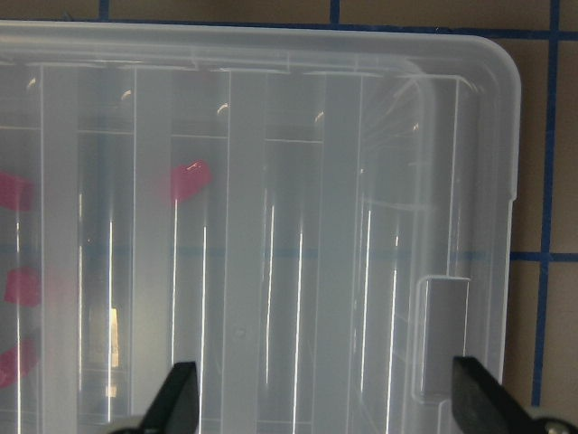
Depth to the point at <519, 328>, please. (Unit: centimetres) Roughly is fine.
It's 46 cm away.
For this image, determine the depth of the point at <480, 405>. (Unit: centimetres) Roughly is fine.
12 cm or so.
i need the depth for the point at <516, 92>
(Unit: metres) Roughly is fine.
Around 0.26 m.
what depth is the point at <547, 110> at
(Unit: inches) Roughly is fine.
Roughly 18 in.
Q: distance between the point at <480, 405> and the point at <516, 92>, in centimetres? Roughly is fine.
Close to 20 cm.
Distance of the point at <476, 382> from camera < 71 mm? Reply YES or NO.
NO.
